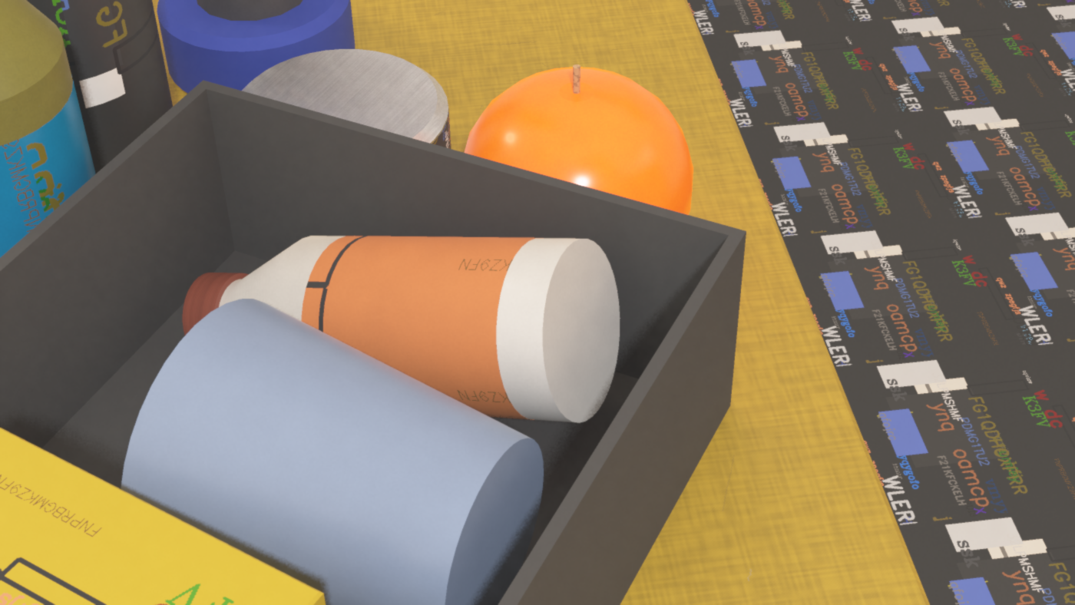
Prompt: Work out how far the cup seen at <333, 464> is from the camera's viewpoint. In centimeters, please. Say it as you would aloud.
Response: forty-two centimetres

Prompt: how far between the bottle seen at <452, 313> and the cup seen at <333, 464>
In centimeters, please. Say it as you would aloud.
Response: seven centimetres

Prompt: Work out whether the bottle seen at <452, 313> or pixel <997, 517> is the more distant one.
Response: pixel <997, 517>

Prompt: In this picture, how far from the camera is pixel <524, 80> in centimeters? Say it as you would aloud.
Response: fifty-seven centimetres

